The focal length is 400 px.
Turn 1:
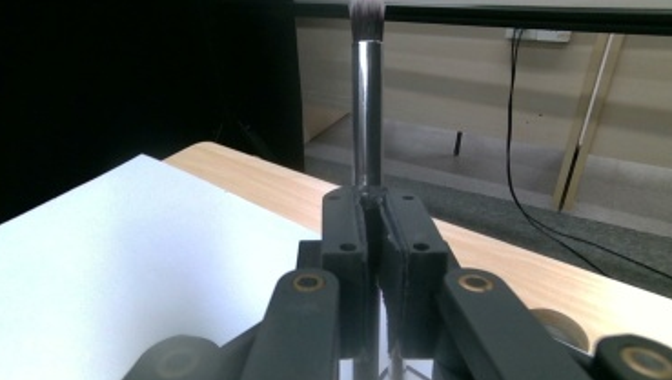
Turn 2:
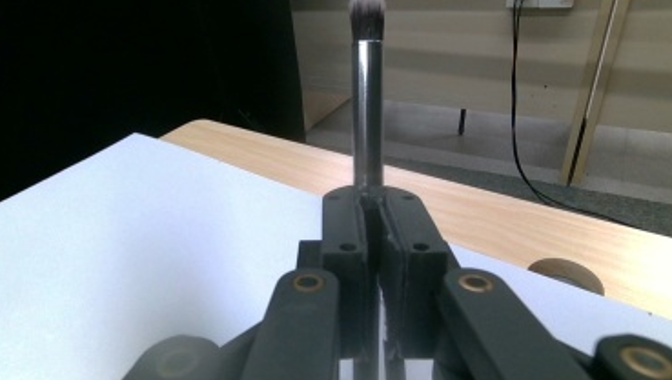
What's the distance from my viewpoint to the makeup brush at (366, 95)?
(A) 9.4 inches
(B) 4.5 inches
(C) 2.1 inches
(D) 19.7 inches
(B) 4.5 inches
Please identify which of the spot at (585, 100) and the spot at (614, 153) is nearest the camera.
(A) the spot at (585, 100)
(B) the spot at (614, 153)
(A) the spot at (585, 100)
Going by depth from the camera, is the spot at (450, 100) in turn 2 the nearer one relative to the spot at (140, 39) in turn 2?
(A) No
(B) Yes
(A) No
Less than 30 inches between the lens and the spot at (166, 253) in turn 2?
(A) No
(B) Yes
(B) Yes
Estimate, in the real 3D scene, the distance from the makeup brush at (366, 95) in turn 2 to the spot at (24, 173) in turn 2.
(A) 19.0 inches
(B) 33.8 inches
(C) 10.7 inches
(B) 33.8 inches
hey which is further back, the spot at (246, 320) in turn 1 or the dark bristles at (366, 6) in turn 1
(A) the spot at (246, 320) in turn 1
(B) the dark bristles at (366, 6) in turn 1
(A) the spot at (246, 320) in turn 1
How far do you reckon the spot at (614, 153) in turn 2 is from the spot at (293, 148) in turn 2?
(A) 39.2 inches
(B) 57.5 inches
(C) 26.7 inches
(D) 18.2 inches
(B) 57.5 inches
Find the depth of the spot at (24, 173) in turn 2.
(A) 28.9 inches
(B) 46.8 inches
(A) 28.9 inches
